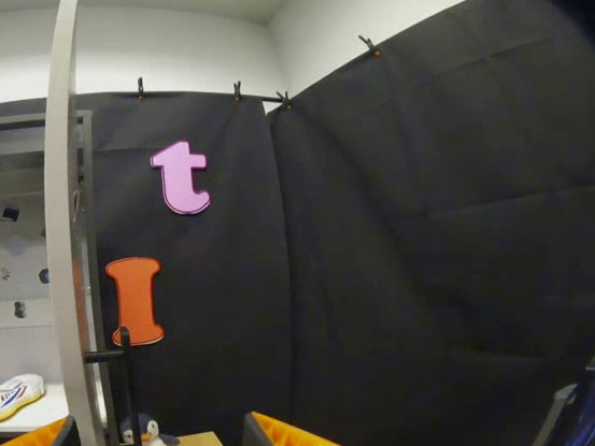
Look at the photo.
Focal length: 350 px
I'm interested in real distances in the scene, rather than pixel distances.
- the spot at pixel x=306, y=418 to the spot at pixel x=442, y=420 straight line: 51 centimeters.
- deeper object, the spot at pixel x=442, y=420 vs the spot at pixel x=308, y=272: The spot at pixel x=308, y=272.
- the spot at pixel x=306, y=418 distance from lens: 103 centimeters.
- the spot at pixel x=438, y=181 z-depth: 84 centimeters.
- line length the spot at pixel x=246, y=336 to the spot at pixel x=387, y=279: 47 centimeters.
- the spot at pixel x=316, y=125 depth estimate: 122 centimeters.
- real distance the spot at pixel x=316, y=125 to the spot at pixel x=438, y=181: 54 centimeters.
